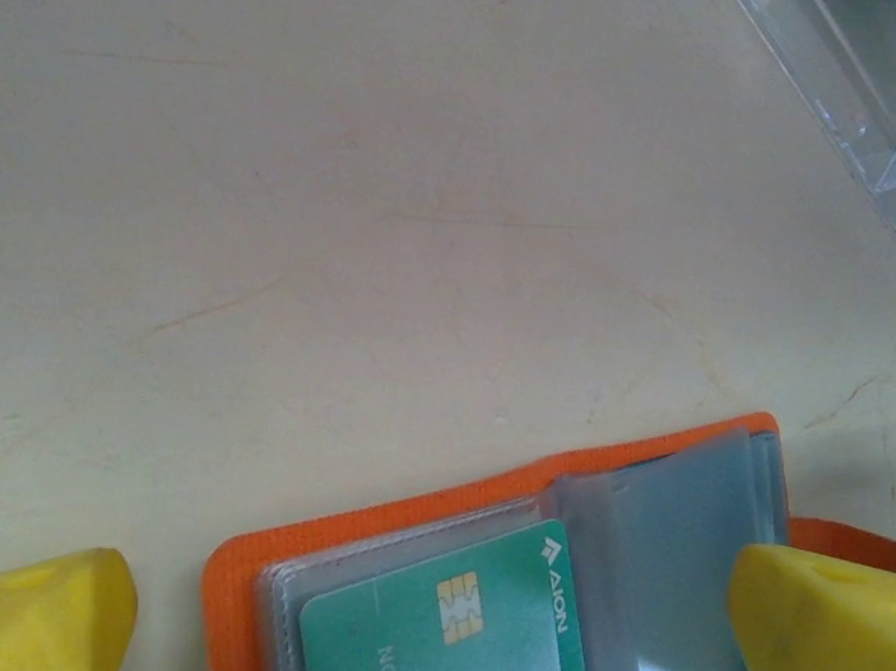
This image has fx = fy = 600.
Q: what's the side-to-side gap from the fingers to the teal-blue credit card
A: right: 0.7 centimetres
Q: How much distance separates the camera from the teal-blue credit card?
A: 10.4 centimetres
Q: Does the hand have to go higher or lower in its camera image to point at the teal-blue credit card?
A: down
